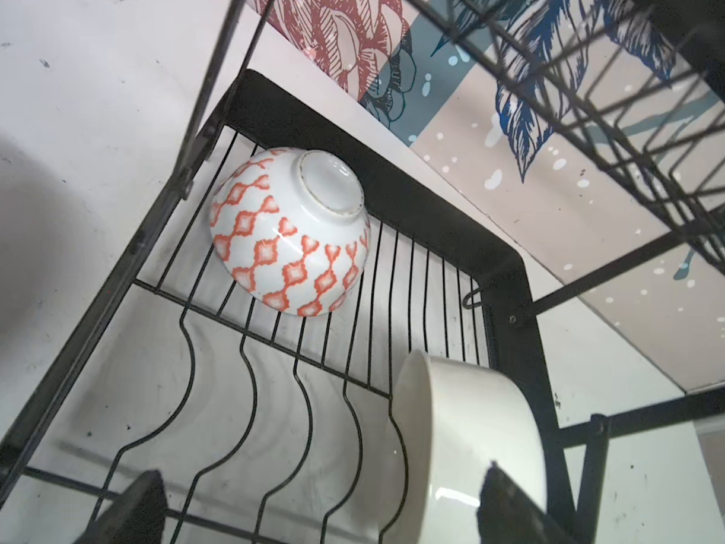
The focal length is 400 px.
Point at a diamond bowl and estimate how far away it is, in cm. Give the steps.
Position in the image: (289, 230)
Edges: (225, 180), (362, 272)
Apparent size = √((362 − 225)² + (272 − 180)²) = 165 px
Physical size ≈ 10.2 cm
Distance from the camera = focal length × physical size / apparent size = 400 × 10.2 / 165 = 24.7 cm
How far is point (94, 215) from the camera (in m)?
0.25
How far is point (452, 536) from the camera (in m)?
0.16
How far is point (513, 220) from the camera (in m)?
0.55
